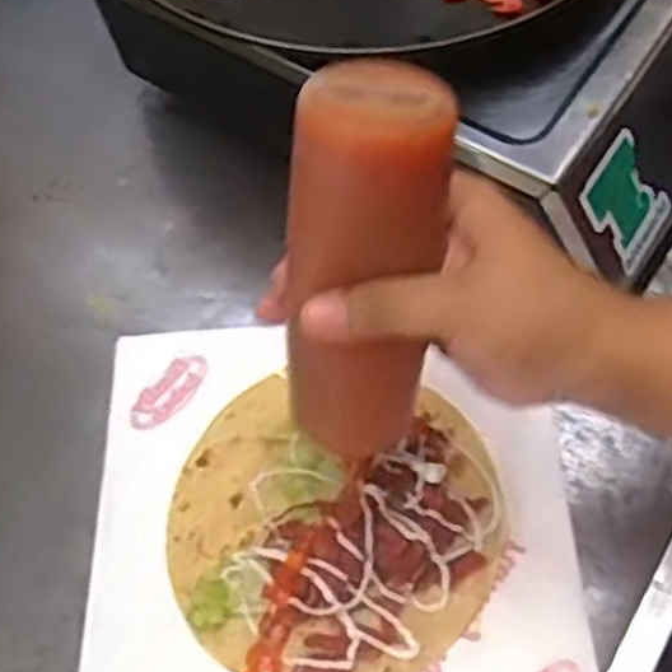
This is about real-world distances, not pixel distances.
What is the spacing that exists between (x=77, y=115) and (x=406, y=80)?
509 millimetres

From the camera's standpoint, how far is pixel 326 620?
0.492 m

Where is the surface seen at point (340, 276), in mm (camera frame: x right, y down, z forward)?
(2, -24, 381)

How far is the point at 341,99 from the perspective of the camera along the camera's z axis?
13.46 inches

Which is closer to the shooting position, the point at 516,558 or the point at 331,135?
the point at 331,135

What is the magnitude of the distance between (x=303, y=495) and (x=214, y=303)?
0.144 m

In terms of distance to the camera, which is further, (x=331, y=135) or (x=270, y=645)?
(x=270, y=645)

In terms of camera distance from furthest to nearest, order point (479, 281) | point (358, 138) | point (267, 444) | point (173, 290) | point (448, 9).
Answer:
point (173, 290) > point (267, 444) > point (448, 9) > point (479, 281) > point (358, 138)

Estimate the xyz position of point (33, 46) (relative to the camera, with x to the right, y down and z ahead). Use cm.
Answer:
(-24.0, -23.2, 76.8)

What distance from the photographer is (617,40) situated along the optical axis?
1.692ft

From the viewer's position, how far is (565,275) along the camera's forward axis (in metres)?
0.381

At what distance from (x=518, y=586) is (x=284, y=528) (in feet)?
0.414

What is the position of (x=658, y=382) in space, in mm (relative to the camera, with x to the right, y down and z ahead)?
(136, 20, 390)

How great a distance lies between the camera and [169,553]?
0.521 meters

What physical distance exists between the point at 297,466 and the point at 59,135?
16.08 inches

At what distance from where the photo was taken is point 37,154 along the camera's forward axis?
78.6cm

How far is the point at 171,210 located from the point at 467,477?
0.267 metres

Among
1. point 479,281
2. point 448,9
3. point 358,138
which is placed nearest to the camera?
point 358,138

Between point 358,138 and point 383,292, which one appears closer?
point 358,138

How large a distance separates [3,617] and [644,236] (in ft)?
1.333

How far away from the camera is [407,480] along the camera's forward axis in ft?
1.665

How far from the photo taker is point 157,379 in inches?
22.27

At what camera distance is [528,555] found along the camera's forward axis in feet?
1.640
